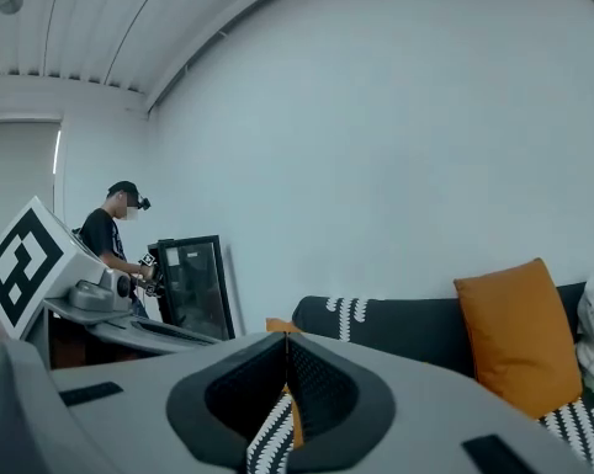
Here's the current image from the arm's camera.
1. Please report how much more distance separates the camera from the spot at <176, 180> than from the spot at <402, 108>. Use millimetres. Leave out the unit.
843
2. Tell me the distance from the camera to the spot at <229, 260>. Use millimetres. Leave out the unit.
1206
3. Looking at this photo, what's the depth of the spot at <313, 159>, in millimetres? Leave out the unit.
847
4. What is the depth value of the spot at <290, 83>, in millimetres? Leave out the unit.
855
